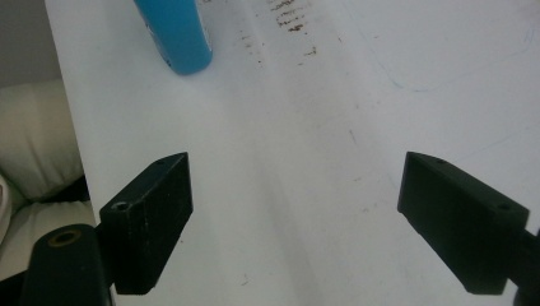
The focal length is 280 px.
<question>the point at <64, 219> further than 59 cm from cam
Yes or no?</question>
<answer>No</answer>
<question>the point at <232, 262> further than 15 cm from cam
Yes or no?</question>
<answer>Yes</answer>
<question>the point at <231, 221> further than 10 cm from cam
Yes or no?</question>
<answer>Yes</answer>
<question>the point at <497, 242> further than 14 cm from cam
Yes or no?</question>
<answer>No</answer>
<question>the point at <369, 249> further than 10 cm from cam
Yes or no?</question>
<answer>Yes</answer>
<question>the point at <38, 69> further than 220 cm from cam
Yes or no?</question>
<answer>No</answer>
